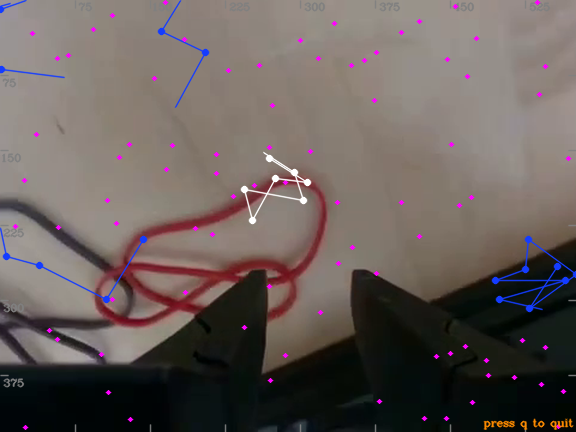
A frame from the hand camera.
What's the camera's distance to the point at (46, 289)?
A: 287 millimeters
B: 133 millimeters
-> B
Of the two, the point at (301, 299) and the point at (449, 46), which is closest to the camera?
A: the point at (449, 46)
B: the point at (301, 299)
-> A
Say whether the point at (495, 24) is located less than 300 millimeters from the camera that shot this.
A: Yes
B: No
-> A
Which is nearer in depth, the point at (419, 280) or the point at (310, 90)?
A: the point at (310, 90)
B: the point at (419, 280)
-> A
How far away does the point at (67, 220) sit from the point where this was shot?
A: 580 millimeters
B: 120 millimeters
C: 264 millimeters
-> B
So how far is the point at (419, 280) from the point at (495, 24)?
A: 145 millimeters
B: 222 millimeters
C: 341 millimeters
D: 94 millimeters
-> D
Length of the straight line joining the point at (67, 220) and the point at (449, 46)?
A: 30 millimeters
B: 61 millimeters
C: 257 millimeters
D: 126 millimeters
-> D
